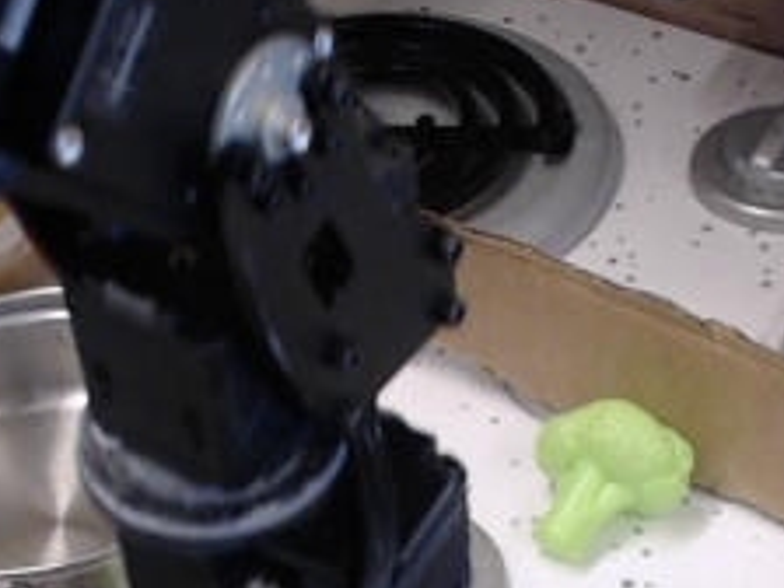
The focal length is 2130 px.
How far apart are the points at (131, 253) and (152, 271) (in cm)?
0.5
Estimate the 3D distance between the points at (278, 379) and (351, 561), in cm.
2.7
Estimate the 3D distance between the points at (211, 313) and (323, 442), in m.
0.037
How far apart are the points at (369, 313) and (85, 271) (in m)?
0.038
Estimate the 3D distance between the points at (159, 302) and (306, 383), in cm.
2.2
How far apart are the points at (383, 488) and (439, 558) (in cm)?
1.5
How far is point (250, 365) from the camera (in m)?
0.281
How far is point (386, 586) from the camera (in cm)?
29.4
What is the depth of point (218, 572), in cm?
30.8
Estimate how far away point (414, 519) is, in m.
0.297
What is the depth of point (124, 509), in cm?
29.8
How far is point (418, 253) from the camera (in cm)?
28.9
